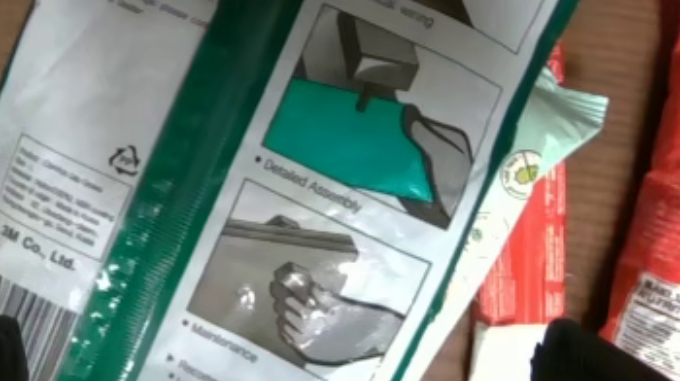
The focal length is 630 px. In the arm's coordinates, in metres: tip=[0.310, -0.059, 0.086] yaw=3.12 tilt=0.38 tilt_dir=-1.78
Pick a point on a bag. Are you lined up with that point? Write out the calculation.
Bag: pixel (216, 267)
Where the gripper would land: (252, 251)
Error right in the image ≈ -0.009 m
Error up in the image ≈ -0.004 m
Image right, in the arm's axes = (cos(yaw), sin(yaw)) = (cos(3.12), sin(3.12)) = (-1.000, 0.022)
Image up, in the arm's axes = (-sin(yaw), cos(yaw)) = (-0.022, -1.000)
Move = error right × image right + error up × image up = -0.009 × (-1.000, 0.022) + (-0.004) × (-0.022, -1.000) = (0.009, 0.004) m
New position = tip + move = (0.310, -0.059) + (0.009, 0.004) = (0.319, -0.055) m
Distance to move = √(0.009² + 0.004²) = 0.010 m
Lined up (within 0.02 m)? 0.010 < 0.02, so yes
